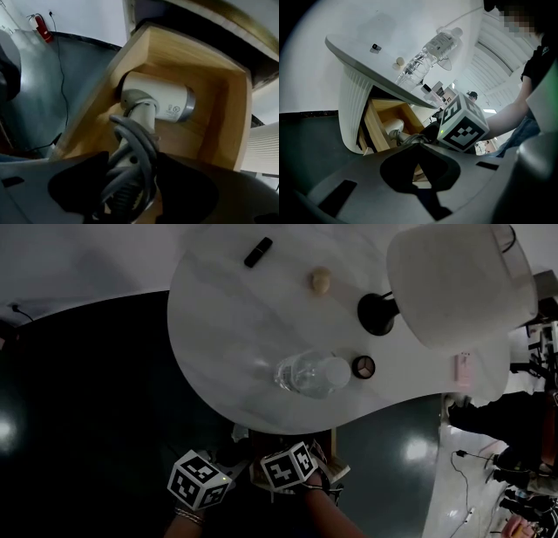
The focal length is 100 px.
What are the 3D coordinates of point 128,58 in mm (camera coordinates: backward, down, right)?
(-145, -82, -16)

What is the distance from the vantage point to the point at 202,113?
0.677 feet

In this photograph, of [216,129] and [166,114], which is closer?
[166,114]

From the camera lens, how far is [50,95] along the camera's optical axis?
818 millimetres

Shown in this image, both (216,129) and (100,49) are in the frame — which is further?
(100,49)

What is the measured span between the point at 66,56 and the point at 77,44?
19.5 cm

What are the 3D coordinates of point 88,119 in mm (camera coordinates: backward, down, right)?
(-126, 10, -66)

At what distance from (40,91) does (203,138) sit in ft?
4.458

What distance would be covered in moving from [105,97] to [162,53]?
153mm

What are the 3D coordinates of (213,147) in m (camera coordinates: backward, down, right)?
(-0.161, 0.064, 0.132)

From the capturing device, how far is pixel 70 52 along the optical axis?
3.050ft

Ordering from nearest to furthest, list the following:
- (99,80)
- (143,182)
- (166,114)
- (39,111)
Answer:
(143,182) → (99,80) → (166,114) → (39,111)

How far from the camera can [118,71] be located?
5.43 inches

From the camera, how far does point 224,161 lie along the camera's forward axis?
0.404ft

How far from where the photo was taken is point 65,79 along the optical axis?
2.807 ft

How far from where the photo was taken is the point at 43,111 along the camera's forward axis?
2.560 ft

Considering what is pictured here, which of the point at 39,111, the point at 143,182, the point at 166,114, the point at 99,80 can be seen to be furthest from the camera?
the point at 39,111

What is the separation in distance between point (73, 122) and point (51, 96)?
106.6 centimetres

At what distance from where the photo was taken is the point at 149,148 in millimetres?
91

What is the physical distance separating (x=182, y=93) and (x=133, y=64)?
0.098 metres

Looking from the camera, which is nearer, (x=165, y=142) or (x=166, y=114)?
(x=166, y=114)

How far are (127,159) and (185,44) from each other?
20.0 cm

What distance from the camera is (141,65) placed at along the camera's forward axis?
21.0 centimetres
